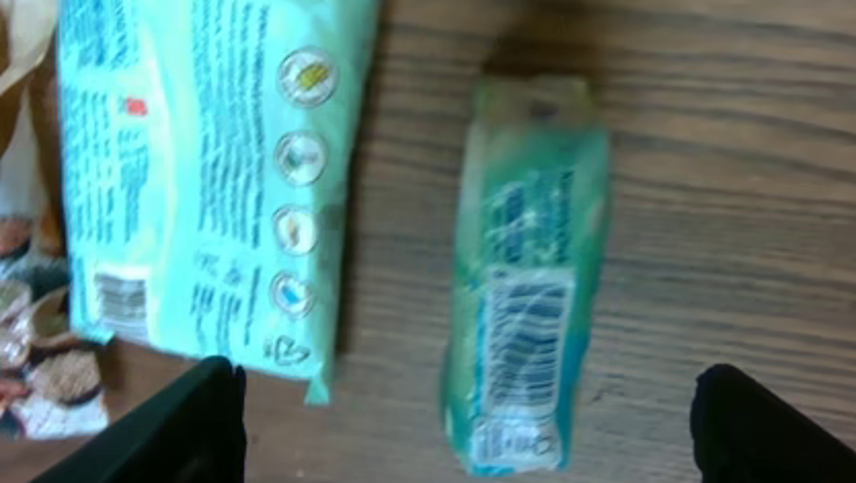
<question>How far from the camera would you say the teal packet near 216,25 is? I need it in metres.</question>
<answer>0.144 m.</answer>
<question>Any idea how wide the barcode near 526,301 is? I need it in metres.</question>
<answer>0.015 m.</answer>
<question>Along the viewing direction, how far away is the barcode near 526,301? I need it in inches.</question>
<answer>5.0 in.</answer>
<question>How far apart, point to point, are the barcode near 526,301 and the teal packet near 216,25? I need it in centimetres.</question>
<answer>8.8 cm.</answer>
